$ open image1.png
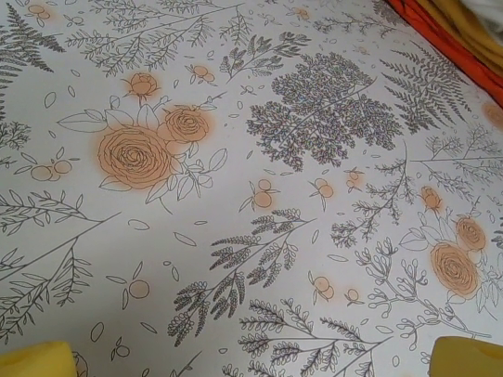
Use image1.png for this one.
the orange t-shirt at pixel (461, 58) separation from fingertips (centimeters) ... 42.1
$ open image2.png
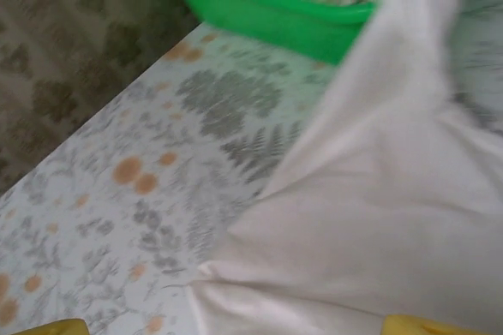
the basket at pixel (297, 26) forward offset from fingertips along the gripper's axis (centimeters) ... 32.2
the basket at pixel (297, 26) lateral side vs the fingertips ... right
